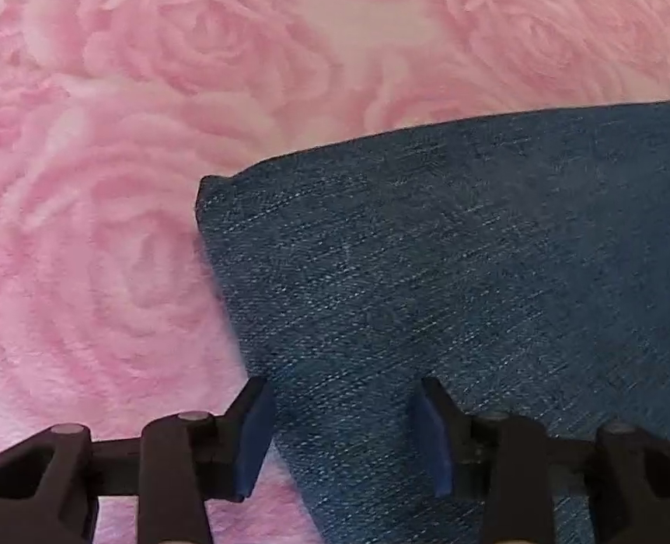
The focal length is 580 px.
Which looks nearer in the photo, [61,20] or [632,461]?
[632,461]

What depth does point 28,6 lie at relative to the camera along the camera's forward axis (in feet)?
0.771

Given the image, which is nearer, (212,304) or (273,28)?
(212,304)

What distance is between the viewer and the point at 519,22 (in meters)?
0.325

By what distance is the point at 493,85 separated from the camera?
0.952ft

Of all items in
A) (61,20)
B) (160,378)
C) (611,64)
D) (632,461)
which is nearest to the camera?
(632,461)

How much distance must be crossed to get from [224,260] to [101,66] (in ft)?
0.397

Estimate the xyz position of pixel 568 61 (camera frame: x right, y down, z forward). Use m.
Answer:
(0.143, -0.129, 0.321)

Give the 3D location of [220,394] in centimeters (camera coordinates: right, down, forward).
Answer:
(-3.8, 4.0, 18.7)

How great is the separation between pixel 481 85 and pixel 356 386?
0.190 metres

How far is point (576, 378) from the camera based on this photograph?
7.76 inches

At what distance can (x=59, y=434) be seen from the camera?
0.298 ft

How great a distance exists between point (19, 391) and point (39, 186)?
0.259ft

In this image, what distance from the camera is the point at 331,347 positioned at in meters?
0.172

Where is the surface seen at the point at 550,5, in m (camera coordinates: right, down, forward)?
(0.145, -0.180, 0.346)

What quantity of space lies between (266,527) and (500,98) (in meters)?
0.234

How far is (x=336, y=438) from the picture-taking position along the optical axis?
6.46 inches

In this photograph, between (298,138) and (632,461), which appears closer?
(632,461)

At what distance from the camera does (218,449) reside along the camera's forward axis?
0.098 metres

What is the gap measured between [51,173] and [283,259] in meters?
0.103

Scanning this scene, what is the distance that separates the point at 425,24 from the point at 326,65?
0.075 meters

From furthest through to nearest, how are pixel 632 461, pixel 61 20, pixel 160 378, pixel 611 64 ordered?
pixel 611 64 → pixel 61 20 → pixel 160 378 → pixel 632 461

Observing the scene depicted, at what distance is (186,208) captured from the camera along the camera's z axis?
214 mm
